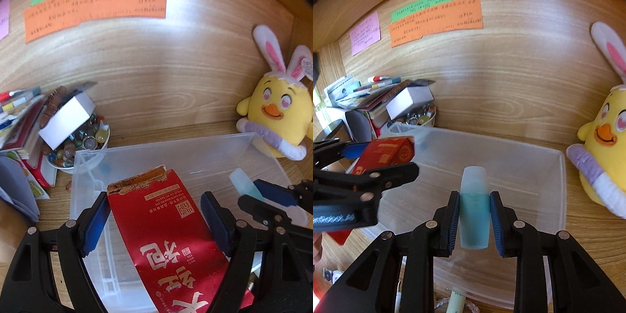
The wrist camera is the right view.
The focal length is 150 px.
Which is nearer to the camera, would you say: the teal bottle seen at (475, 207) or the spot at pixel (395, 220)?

the teal bottle seen at (475, 207)

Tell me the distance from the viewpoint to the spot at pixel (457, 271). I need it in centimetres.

13.1 centimetres

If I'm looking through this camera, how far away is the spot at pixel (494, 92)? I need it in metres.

0.252 metres

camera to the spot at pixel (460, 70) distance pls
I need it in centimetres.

24.3 centimetres

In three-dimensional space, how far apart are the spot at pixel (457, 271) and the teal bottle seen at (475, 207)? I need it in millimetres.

96 millimetres

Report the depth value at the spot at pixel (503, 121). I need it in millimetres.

285 millimetres

